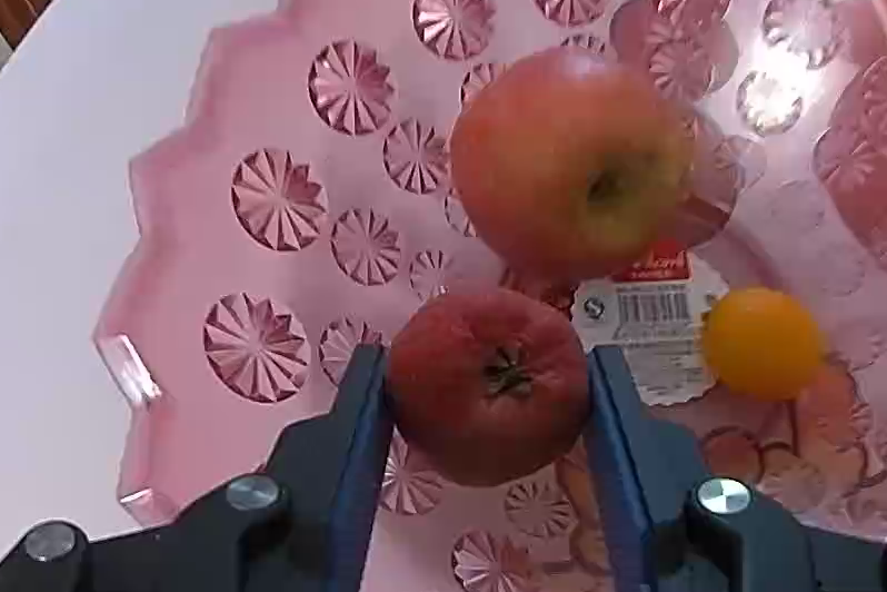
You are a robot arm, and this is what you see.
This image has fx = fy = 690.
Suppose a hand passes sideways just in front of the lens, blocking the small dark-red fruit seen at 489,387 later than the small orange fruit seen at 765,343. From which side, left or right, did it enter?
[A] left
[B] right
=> B
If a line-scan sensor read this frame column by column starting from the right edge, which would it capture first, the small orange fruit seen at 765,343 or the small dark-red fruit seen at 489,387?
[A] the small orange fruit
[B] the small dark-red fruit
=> A
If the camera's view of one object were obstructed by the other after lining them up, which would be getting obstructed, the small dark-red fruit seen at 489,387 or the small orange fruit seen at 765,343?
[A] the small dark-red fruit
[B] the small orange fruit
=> B
